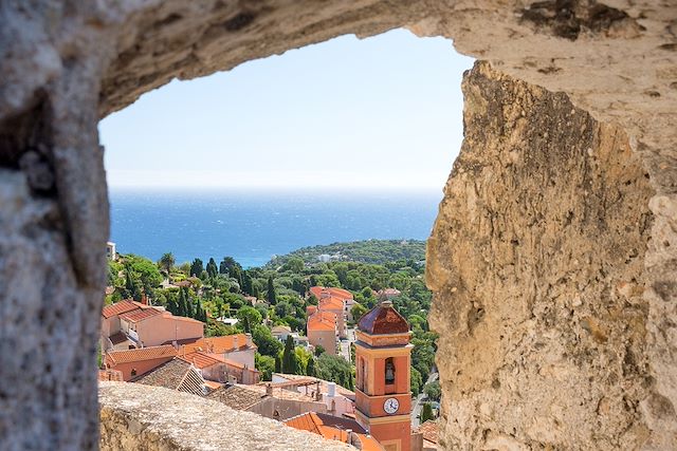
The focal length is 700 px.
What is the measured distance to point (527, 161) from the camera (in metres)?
3.10

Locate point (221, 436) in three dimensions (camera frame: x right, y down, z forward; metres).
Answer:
(-0.58, 1.06, 3.48)

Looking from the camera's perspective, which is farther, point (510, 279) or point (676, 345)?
point (510, 279)

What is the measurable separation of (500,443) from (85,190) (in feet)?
8.85

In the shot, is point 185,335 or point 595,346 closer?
point 595,346

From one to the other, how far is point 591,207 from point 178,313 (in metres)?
31.5

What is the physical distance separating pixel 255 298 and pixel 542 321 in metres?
42.2

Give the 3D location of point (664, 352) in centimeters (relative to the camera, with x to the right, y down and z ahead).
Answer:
(118, 46, 251)

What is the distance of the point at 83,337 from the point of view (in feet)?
3.51

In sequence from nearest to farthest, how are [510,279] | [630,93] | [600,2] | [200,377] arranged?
[600,2] → [630,93] → [510,279] → [200,377]

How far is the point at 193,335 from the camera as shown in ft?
92.8

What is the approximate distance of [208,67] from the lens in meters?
1.47

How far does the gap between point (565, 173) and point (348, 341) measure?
4054 cm

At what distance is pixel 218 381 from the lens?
22.6 m

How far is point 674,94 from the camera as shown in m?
2.02

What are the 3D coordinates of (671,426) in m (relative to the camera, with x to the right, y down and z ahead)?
(1.19, 0.72, 2.48)

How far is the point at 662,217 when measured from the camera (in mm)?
2453

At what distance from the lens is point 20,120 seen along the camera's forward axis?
38.8 inches

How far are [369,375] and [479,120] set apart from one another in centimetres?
1298

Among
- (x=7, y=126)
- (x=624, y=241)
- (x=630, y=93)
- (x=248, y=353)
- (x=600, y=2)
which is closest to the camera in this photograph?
(x=7, y=126)

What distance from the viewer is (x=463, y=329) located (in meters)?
3.42

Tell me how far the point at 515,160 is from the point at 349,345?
38689 mm

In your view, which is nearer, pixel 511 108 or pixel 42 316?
pixel 42 316
